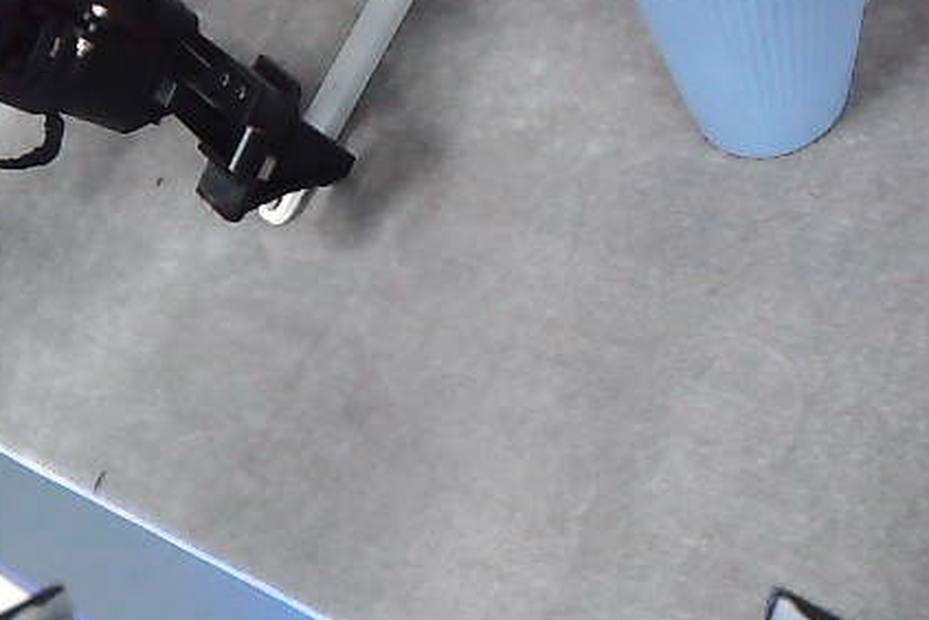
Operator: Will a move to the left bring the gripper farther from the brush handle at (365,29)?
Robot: No.
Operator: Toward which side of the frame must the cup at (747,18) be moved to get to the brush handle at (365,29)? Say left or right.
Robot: left
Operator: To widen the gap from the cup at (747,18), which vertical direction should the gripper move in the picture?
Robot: down
